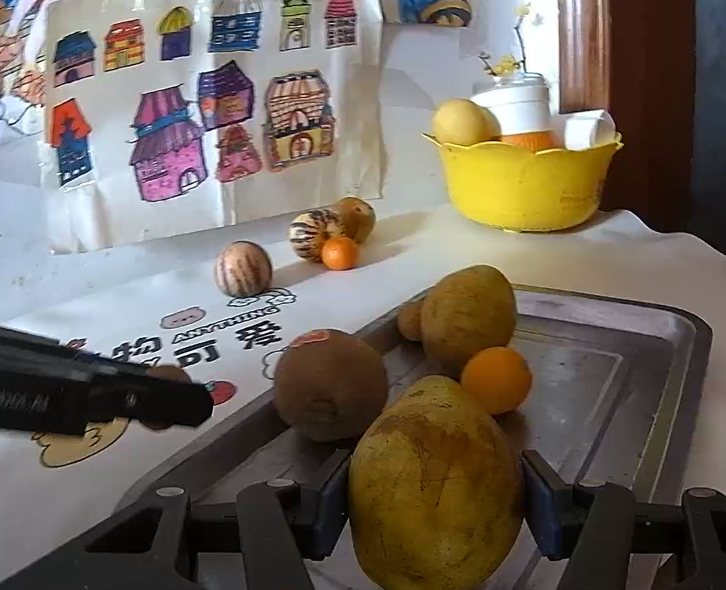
Along the camera's viewing axis, the large yellow pear seen at (435, 483) is 0.103 meters out.
The camera is separated from pixel (412, 237) by 0.523 meters.
From the camera's viewpoint, the closer of pixel (284, 496) and pixel (555, 380) is pixel (284, 496).
Pixel (77, 47) is at a depth of 0.384 meters.
Of the pair pixel (652, 284) and pixel (247, 172), the one farther out is pixel (247, 172).
In this image, the depth of pixel (331, 147) is roughly 0.542 meters.
